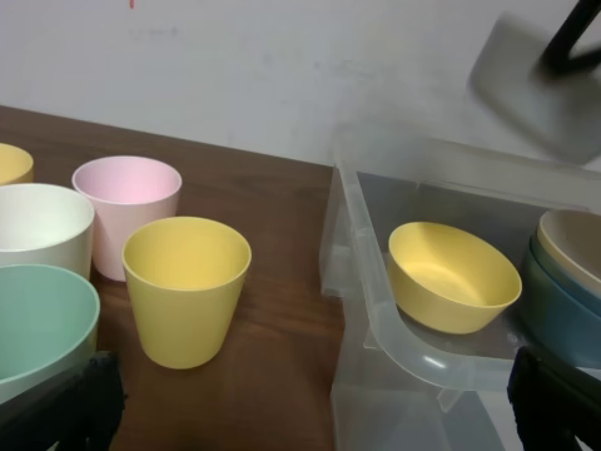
Operator: Which one's further back, the surface at 140,38 or the surface at 550,373?
(A) the surface at 140,38
(B) the surface at 550,373
Robot: A
Operator: Could you estimate how far the surface at 435,122 is from the camera?
(A) 1787 millimetres
(B) 1018 millimetres
(C) 331 millimetres
(D) 581 millimetres
Robot: D
Operator: depth from camera for the surface at 374,383
(A) 313 millimetres
(B) 200 millimetres
(C) 128 millimetres
Robot: B
Operator: Which has the larger depth value, the surface at 376,348 or the surface at 183,301?
(A) the surface at 376,348
(B) the surface at 183,301
Robot: B
Operator: what depth is the surface at 15,331 at
(A) 981 millimetres
(B) 372 millimetres
(C) 604 millimetres
(D) 229 millimetres
Robot: D
Operator: Distance, the surface at 140,38 to the surface at 550,373?
(A) 587 millimetres
(B) 276 millimetres
Robot: A
